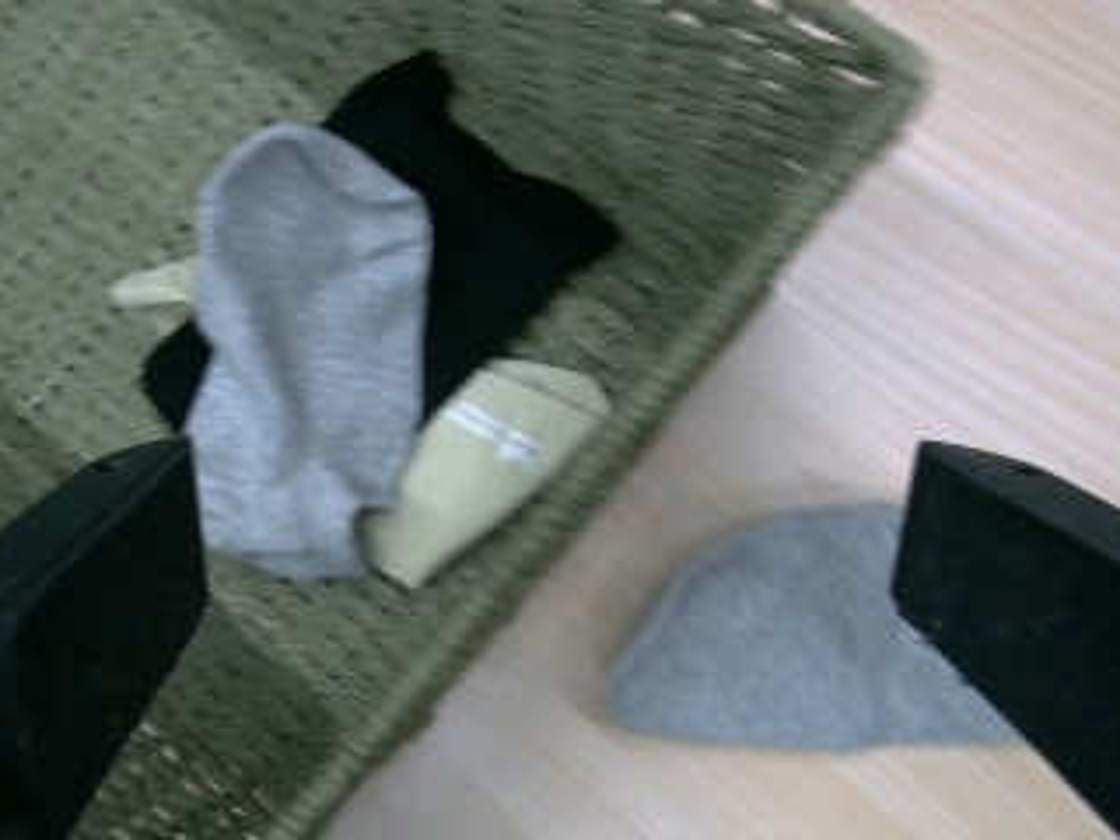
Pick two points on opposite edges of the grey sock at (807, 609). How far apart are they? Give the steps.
Real span ≈ 7.4 cm
Opposite edges: (803, 511), (814, 745)
Span in the image = √((814 − 803)² + (745 − 511)²) = 234 px
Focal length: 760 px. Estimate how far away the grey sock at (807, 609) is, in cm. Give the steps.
Depth = focal length × real span ÷ span in the image = 760 × 7.4 ÷ 234 = 24.0 cm
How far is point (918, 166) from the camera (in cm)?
26.1
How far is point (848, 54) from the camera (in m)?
0.152
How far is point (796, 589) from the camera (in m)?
0.248
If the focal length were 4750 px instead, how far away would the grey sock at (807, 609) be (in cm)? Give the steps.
Depth = focal length × real span ÷ span in the image = 4750 × 7.4 ÷ 234 = 150.2 cm
